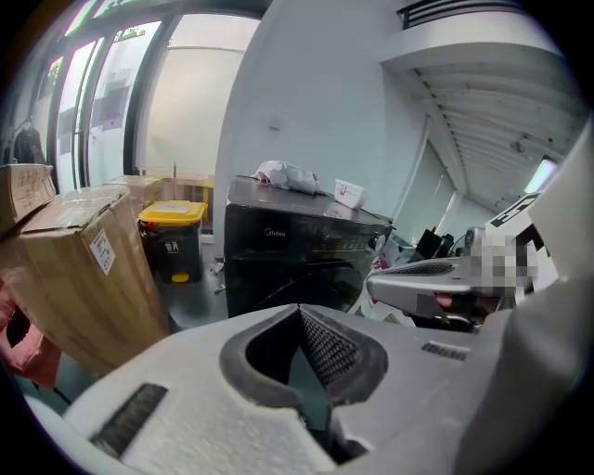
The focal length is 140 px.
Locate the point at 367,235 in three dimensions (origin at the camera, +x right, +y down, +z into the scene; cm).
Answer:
(23.0, -0.1, 42.9)

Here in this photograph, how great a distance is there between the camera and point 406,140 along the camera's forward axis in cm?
131.2

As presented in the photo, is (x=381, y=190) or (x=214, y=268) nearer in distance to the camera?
(x=214, y=268)

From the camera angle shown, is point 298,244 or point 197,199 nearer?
point 298,244

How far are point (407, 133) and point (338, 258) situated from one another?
2071 mm

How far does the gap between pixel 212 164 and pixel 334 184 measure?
1.16 meters

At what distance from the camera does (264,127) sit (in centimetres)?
86.3

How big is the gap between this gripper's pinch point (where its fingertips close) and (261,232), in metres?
0.20

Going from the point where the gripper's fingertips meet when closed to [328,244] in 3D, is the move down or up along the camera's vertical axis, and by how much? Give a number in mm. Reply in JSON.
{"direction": "up", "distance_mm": 30}

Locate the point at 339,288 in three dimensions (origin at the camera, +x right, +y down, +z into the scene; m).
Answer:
(0.143, 0.177, 0.442)

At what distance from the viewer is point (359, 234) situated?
0.41 m

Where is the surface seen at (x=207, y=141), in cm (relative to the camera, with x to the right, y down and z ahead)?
(-76.9, -81.4, 95.1)

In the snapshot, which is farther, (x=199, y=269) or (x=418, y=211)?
(x=418, y=211)

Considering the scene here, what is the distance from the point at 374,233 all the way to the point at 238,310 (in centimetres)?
48.8

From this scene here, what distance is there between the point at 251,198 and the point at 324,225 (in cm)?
18.4

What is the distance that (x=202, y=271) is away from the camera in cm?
103.4

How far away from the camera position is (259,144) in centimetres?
91.2

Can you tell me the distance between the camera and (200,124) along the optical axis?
858 millimetres

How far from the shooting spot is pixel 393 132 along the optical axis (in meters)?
1.19

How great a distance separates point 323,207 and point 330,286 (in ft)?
0.81

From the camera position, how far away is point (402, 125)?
1180 mm

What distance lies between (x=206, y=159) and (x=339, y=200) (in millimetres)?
1194

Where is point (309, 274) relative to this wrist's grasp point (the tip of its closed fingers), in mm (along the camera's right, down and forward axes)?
(27, 51, 259)

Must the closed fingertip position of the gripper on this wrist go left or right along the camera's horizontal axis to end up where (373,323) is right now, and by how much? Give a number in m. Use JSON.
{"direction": "right", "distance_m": 0.035}

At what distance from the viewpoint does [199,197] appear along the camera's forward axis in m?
1.34

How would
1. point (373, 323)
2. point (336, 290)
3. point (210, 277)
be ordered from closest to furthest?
point (373, 323) → point (336, 290) → point (210, 277)

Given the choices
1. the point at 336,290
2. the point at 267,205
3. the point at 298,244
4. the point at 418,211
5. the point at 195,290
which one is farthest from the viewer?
the point at 418,211
